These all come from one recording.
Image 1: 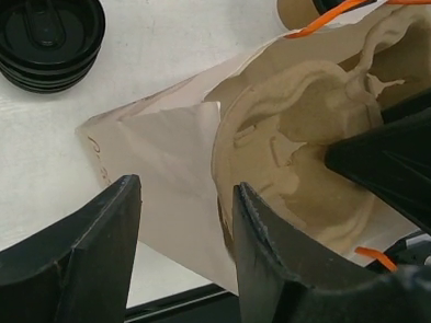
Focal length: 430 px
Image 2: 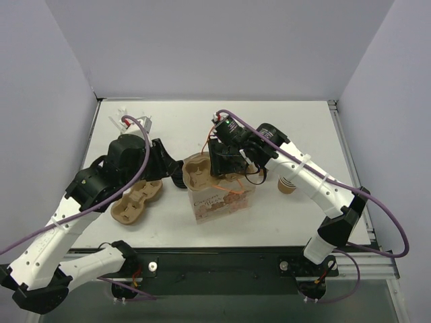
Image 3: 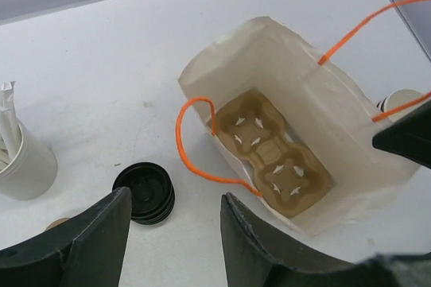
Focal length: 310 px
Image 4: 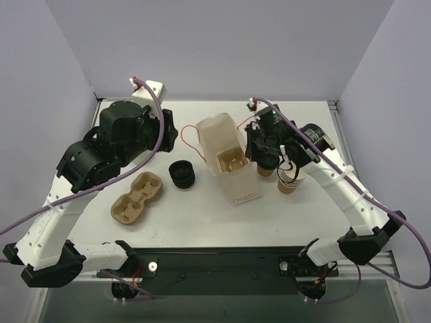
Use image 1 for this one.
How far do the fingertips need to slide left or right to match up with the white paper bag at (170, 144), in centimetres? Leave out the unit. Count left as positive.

1

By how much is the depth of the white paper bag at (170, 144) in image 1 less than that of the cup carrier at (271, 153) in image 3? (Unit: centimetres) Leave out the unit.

26

